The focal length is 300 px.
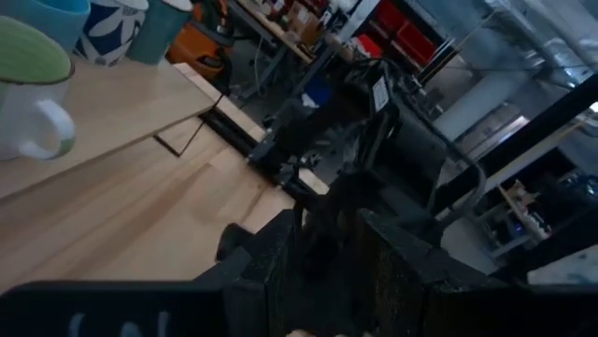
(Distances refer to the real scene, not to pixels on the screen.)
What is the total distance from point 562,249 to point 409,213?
112.40 inches

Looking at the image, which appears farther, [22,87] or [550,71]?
[550,71]

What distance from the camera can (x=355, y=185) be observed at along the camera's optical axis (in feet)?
0.853

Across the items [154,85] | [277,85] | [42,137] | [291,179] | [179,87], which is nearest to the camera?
[42,137]

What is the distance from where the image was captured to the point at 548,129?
0.583 m

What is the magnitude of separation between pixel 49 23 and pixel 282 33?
2.624 metres

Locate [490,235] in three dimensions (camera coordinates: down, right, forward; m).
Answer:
(0.999, 2.959, 4.696)

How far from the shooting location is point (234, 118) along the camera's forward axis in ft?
2.869

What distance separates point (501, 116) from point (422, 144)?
5.689m

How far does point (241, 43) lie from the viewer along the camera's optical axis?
3628 mm

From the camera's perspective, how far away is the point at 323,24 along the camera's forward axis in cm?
249.7

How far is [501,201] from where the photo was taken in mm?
4830

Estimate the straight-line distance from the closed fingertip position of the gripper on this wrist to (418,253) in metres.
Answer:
0.043

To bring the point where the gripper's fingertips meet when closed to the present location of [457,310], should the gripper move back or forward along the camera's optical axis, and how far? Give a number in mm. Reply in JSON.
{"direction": "back", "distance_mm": 60}

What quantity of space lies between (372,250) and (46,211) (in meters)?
0.484

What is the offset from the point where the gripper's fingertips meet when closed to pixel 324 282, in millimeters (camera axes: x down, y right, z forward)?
(71, 9, 138)

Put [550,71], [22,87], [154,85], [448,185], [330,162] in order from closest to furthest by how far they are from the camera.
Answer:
[22,87], [154,85], [448,185], [330,162], [550,71]

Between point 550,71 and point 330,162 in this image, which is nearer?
point 330,162

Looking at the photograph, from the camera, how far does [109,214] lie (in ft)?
1.498

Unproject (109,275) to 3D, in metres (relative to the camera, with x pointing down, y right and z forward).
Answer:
(0.140, -0.256, 0.402)

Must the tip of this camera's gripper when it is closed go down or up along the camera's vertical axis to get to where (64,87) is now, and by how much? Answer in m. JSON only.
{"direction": "up", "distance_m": 0.088}

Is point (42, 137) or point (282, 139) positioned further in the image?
point (282, 139)

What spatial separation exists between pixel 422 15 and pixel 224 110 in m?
3.805

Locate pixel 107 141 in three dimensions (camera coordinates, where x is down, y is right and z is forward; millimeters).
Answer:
(-35, -231, 359)

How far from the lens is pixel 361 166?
0.253 m

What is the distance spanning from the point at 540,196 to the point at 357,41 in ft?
13.305

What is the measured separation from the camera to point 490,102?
16.282ft
